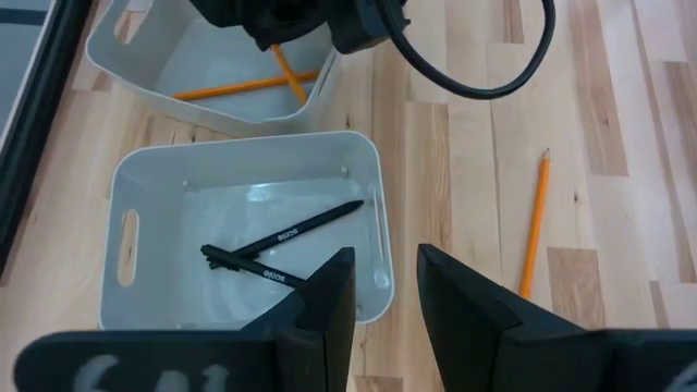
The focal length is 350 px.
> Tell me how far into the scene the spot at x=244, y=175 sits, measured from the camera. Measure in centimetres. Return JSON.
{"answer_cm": 31.8}
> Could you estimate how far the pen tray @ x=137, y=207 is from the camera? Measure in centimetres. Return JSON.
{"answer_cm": 27.3}
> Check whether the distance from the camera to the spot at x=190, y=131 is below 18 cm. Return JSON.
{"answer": false}
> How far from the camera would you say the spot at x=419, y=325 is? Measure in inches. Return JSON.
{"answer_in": 11.9}
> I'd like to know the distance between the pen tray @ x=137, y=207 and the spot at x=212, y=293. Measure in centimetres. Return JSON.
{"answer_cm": 9.4}
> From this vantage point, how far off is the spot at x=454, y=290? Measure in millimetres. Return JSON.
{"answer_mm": 75}
